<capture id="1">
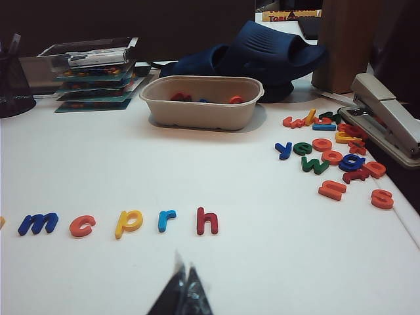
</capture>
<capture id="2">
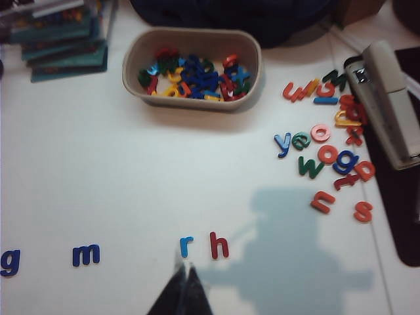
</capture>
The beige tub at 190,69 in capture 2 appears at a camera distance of 44.4 centimeters.
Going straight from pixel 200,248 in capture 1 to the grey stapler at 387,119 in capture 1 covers 28.1 centimeters.
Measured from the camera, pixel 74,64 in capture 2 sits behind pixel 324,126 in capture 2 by 7.1 centimeters.
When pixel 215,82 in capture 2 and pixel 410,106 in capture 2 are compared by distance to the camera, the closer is pixel 410,106 in capture 2.
